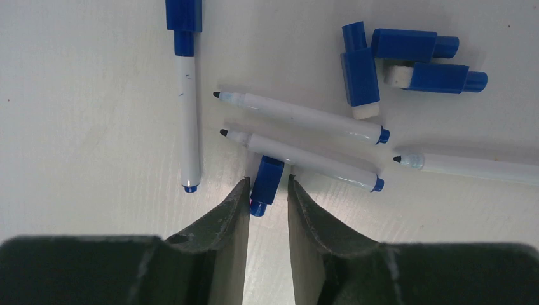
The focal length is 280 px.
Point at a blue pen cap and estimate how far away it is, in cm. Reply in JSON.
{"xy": [272, 166], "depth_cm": 13.8}
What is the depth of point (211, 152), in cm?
14.8
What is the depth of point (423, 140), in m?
0.136
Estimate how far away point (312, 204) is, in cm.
10.6
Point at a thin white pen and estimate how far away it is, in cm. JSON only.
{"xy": [492, 169], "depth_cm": 13.4}
